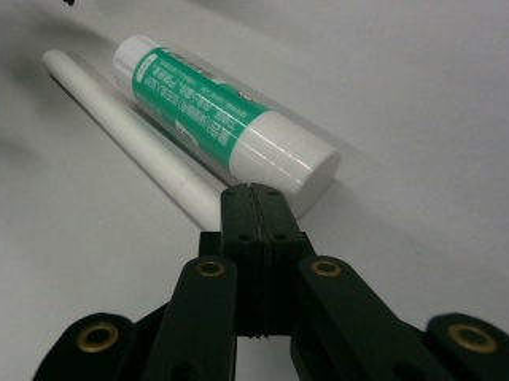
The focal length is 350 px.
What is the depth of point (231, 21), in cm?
16.2
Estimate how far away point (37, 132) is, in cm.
16.7
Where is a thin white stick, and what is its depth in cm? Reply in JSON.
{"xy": [180, 181], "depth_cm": 12.3}
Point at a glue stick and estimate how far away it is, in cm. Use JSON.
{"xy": [272, 154], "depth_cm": 10.3}
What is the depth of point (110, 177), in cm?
14.4
